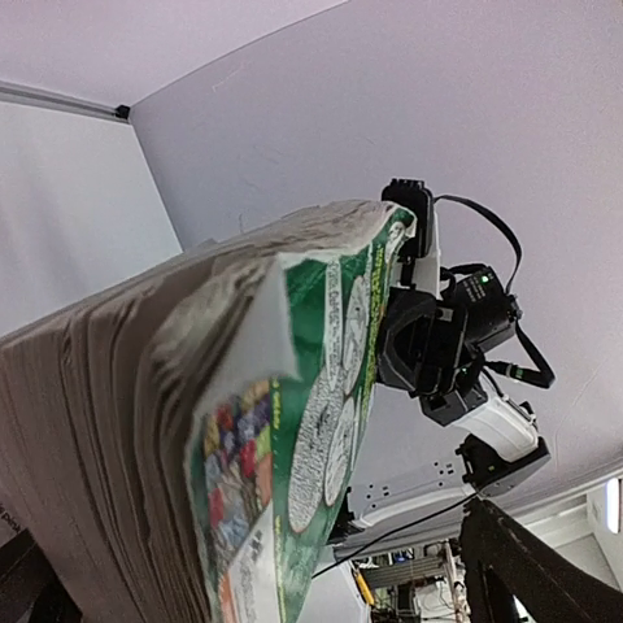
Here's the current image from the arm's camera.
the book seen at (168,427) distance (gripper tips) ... 5.1 centimeters
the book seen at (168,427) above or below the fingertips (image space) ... above
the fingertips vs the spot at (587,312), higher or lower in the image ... lower
